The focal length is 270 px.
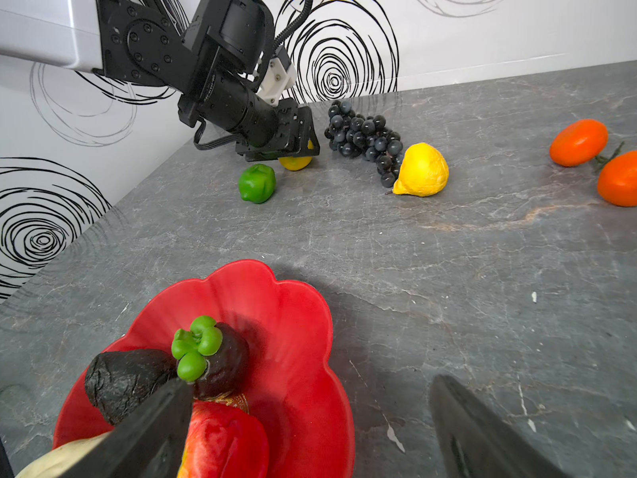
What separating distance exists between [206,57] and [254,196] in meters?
0.177

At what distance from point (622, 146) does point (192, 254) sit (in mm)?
525

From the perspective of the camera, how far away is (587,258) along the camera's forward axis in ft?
0.744

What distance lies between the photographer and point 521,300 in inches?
8.70

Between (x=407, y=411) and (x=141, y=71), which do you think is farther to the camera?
(x=141, y=71)

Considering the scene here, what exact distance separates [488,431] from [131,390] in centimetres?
24.6

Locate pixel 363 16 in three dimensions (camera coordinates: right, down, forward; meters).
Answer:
(0.086, -0.404, 0.519)

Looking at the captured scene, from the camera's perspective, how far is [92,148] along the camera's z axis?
612 millimetres

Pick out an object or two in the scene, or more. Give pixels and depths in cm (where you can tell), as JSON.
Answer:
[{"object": "red fruit bowl", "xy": [291, 315], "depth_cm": 23.8}, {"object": "yellow lemon", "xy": [295, 162]}]

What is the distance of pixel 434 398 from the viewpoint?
0.095 m

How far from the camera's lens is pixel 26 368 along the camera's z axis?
344 millimetres

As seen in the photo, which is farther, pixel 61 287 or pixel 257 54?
pixel 61 287

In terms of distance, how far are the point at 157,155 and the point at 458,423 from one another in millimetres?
862

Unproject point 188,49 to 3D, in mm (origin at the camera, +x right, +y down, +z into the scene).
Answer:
(-124, -168, 247)

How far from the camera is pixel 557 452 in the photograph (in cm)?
16.3

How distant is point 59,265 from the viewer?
501 millimetres

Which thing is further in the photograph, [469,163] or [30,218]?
[30,218]

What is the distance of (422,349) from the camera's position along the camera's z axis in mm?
219
